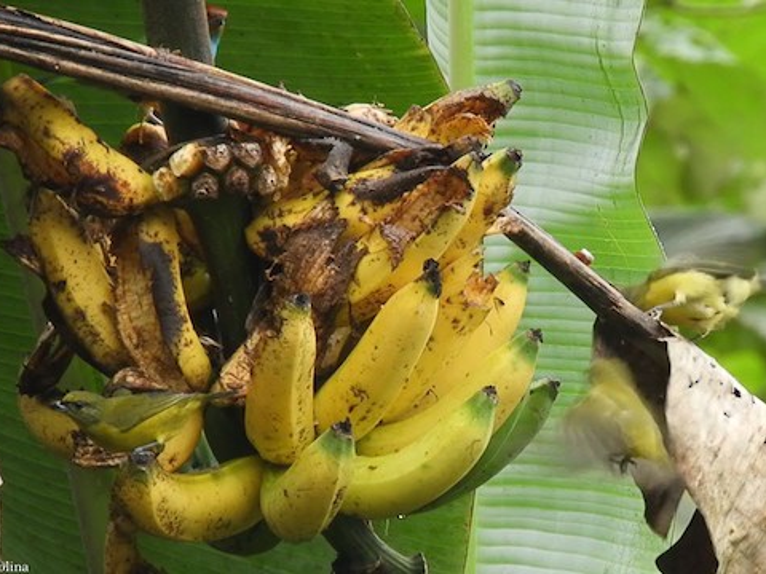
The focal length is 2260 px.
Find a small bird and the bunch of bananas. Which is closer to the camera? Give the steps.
Small bird: at (624, 436), depth: about 156.1 cm
Bunch of bananas: at (321, 321), depth: about 136.9 cm
Compare the depths: 136.9 < 156.1
Answer: bunch of bananas
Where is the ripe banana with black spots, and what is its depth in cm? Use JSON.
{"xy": [59, 150], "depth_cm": 132.0}
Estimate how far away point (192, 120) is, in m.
1.35
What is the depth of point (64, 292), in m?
1.36
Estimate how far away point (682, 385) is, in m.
1.48
